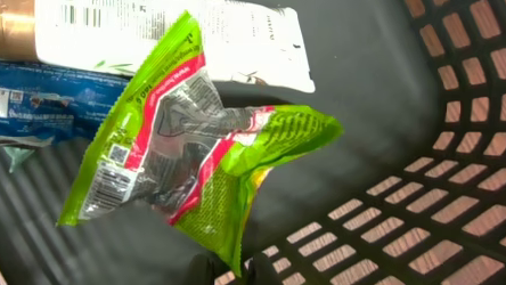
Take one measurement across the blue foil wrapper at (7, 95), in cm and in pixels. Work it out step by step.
Physical size ≈ 4.7 cm
Edge pixels: (0, 141), (12, 64)
Size in the image = √((12 − 0)² + (141 − 64)²) = 78 px
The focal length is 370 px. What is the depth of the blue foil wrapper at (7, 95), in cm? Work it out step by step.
Distance from the camera = focal length × physical size ÷ size in the image = 370 × 4.7 ÷ 78 = 22.3 cm
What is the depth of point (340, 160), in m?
0.300
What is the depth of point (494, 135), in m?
0.250
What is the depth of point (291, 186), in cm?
29.4
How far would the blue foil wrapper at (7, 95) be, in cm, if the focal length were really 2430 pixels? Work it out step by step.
Distance from the camera = focal length × physical size ÷ size in the image = 2430 × 4.7 ÷ 78 = 146.4 cm
